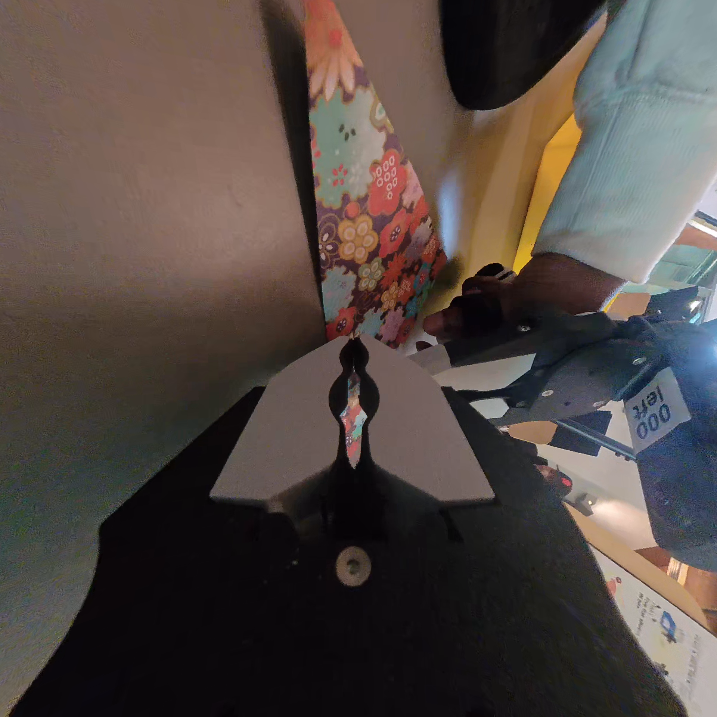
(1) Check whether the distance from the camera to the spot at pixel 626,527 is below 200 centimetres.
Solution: No.
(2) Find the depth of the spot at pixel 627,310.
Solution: 229.5 centimetres.
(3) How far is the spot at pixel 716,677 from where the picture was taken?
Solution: 34.2 centimetres.
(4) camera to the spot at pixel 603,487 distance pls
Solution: 389.0 centimetres.
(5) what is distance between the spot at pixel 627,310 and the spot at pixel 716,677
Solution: 265.5 centimetres.
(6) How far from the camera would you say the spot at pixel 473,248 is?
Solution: 22.8 centimetres.
